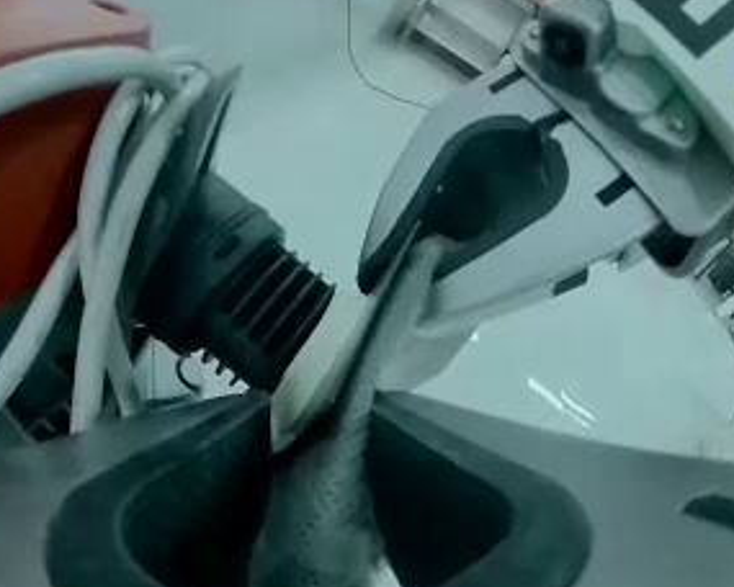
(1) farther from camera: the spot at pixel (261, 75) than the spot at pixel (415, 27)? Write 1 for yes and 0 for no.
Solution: 0
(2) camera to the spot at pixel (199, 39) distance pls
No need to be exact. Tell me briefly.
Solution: Close to 27 inches.
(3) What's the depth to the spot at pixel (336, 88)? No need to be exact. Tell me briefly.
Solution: I'd say 50 inches.
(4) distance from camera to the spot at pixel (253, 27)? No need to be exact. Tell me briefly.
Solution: That's 33 inches.
